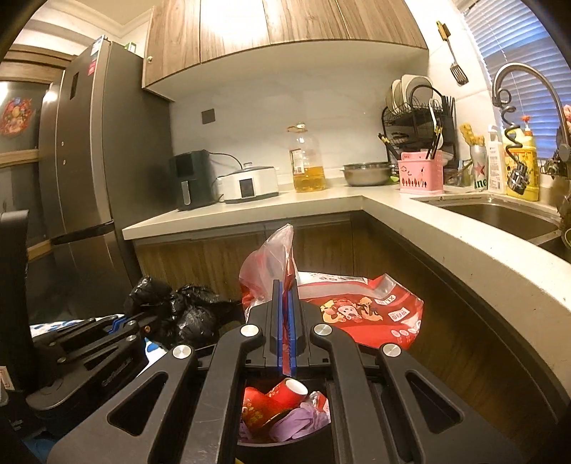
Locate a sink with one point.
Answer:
(500, 214)

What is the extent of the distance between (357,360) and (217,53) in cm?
118.6

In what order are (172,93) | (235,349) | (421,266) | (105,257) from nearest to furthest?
(235,349)
(421,266)
(105,257)
(172,93)

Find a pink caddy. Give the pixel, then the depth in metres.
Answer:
(421, 177), 0.563 metres

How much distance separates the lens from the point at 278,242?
0.453ft

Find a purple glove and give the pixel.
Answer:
[293,421]

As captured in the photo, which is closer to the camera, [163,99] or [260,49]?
[260,49]

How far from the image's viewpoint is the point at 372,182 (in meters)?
0.970

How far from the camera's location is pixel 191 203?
102.7 centimetres

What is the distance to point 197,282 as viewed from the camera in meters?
0.830

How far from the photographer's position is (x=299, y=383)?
13.27 inches

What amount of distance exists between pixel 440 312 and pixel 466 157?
2.777 ft

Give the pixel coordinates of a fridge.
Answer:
(89, 171)

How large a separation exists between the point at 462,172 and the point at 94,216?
1563 millimetres

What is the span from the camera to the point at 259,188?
3.155ft

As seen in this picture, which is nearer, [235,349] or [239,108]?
[235,349]

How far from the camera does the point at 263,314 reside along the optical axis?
95mm

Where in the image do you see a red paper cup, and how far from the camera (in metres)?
(289,391), 0.314 metres

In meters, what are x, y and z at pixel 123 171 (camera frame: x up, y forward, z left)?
(0.290, 0.794, 0.741)

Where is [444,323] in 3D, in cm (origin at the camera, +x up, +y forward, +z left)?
(-14.4, 26.2, -25.6)

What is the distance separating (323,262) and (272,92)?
101.4cm

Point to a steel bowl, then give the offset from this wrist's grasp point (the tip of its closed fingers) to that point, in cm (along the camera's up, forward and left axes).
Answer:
[368, 173], offset (32.2, 83.6, -39.6)

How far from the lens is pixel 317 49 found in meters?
0.797
